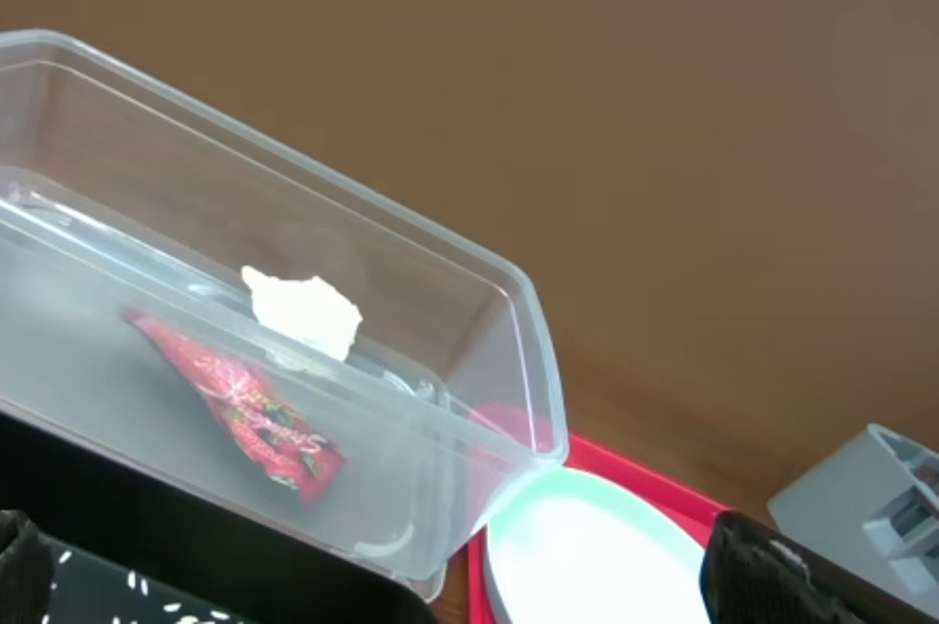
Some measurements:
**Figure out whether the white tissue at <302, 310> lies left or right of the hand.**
left

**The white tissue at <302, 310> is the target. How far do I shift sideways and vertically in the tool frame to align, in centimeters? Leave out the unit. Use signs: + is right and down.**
[-4.1, 9.6]

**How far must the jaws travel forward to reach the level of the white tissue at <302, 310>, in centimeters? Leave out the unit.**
26.6

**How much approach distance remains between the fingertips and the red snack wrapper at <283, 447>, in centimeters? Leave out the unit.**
15.6

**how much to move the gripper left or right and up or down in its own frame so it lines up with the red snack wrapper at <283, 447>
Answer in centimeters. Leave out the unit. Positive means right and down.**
[-3.8, 10.5]

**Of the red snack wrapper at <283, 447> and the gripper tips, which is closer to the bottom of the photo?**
the gripper tips

